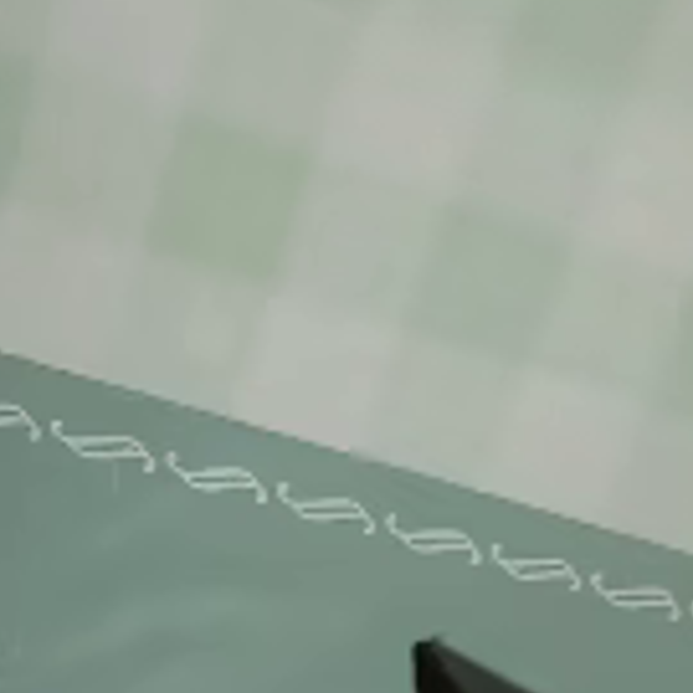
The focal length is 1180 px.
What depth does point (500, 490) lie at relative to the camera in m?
0.376

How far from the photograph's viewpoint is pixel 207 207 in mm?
341

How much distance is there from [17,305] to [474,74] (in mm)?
146

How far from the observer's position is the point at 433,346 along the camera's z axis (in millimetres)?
363

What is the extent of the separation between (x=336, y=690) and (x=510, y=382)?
0.372ft

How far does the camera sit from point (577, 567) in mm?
386

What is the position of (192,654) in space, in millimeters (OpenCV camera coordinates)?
(-48, 98, 366)

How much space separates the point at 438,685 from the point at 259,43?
21.0cm

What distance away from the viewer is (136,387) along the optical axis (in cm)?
34.8

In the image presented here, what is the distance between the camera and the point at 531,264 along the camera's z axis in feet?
1.193

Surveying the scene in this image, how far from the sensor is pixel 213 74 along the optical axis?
33.4 cm

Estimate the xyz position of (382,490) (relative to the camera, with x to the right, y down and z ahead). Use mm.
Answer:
(11, 45, 368)

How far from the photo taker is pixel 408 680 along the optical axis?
381 millimetres

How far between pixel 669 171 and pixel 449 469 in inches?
4.27

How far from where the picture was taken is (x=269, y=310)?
0.351 meters

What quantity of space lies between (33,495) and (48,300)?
6.0 centimetres

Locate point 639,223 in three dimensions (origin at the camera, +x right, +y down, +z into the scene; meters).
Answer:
(0.086, -0.036, 0.368)

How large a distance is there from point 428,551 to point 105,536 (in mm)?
102
